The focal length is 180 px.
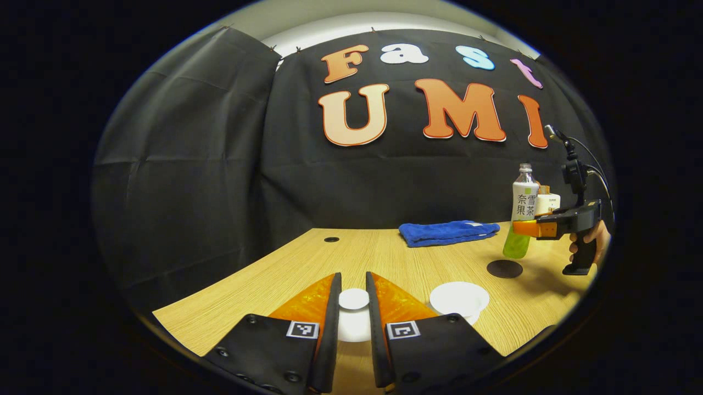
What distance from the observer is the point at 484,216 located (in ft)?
2.234

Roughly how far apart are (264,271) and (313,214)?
1.670ft

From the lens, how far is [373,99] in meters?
0.703

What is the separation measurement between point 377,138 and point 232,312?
2.698ft

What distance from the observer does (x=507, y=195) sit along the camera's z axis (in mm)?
617

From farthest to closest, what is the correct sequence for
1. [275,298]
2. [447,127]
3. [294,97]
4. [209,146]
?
[294,97] > [447,127] > [209,146] > [275,298]

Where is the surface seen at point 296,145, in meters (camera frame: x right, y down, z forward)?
(-0.293, -0.317, 0.817)

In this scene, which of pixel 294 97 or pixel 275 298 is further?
pixel 294 97

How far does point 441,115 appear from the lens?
0.625 m

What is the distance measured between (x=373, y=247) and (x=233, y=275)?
0.463 m

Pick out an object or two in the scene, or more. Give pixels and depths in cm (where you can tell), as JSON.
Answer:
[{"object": "folded blue towel", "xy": [445, 232], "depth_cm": 59.4}, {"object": "white teacup lid", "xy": [354, 300], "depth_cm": 10.4}, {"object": "wooden table", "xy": [384, 258], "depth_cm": 51.1}, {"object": "bottle", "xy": [523, 206]}, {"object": "open white teacup", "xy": [459, 298]}]

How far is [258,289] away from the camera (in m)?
0.296

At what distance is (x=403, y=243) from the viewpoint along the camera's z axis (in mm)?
628

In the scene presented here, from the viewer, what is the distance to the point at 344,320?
0.282ft

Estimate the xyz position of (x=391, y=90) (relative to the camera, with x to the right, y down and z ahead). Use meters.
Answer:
(0.168, -0.591, 0.671)

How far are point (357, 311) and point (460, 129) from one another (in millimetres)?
811

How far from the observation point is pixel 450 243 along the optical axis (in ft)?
1.838

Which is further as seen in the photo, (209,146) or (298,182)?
(298,182)
